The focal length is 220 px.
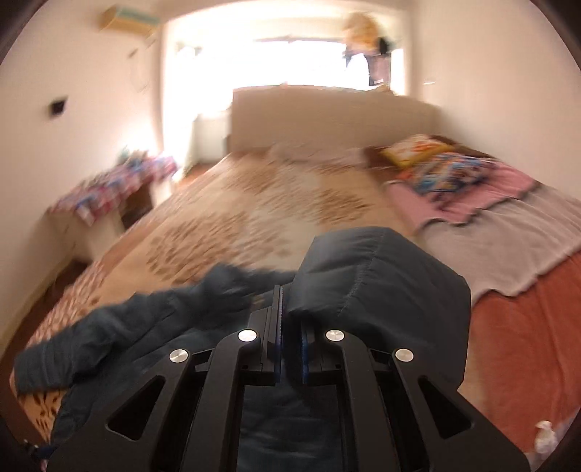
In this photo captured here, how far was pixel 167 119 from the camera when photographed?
86.17 inches

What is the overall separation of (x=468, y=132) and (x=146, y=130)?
2.972m

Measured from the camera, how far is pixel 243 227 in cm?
72.4

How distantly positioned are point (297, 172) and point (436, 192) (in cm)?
78.4

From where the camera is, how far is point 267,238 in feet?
2.162

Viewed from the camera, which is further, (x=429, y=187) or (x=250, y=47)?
(x=250, y=47)

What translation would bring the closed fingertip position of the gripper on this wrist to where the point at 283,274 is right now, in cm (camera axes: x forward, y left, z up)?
(35.6, 1.5, -4.4)

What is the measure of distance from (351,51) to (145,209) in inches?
124.45

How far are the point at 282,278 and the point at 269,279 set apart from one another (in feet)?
0.091

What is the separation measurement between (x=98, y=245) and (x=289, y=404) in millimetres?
1633

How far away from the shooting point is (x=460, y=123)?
110.2 cm

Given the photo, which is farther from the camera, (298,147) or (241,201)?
(298,147)

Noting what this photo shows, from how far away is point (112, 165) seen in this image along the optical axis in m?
1.552

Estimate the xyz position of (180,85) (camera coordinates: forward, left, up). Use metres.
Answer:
(2.206, 1.446, 2.014)

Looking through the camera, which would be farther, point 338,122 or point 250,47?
point 250,47

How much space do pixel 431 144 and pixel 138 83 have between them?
2.689 meters

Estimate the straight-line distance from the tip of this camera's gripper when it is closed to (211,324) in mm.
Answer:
299

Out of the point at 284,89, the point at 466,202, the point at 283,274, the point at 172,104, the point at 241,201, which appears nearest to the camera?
the point at 283,274

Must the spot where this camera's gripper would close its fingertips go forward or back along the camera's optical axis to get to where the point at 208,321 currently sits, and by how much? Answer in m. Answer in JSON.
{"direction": "forward", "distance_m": 0.239}

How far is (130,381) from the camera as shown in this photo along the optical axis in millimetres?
229

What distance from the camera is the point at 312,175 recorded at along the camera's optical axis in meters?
1.244

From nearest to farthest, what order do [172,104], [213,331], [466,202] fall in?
[213,331] < [466,202] < [172,104]

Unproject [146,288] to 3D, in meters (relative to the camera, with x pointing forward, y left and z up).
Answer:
(0.460, 0.350, -0.124)

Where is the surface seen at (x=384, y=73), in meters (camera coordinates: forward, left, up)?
(1.906, -1.095, 1.901)

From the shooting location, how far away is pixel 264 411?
0.769 feet

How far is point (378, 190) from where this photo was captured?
1.055 metres

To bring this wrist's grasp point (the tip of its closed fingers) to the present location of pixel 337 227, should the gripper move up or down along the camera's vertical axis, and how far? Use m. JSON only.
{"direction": "up", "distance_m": 0.070}
